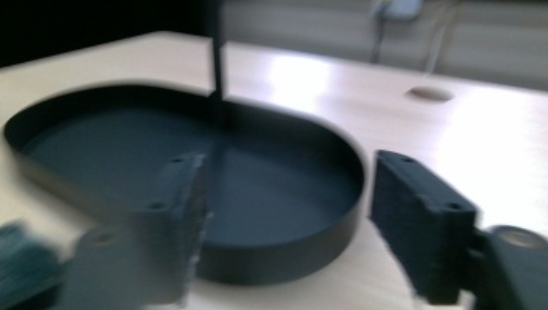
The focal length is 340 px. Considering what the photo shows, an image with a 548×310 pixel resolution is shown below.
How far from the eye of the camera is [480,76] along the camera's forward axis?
123.9cm

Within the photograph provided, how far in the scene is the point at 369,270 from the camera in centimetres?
18.6

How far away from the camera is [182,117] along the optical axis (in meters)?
0.336

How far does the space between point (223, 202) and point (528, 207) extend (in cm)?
21.0

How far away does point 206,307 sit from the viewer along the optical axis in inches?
6.40

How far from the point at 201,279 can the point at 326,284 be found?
0.066 metres

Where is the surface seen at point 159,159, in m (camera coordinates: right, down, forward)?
(-0.094, 0.004, 0.273)

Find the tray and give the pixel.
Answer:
[187, 155]

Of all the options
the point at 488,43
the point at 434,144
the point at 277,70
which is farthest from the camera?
the point at 488,43

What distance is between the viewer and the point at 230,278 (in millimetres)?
170

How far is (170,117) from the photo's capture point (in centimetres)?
33.9

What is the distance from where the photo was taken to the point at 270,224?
0.210 m

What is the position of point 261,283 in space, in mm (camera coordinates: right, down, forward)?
(-7, 66, 172)

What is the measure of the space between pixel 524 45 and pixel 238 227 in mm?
1309

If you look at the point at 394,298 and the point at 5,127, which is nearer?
the point at 394,298

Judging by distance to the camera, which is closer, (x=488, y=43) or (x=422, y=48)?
(x=488, y=43)

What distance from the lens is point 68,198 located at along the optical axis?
0.213 metres

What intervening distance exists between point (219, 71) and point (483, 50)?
4.067ft
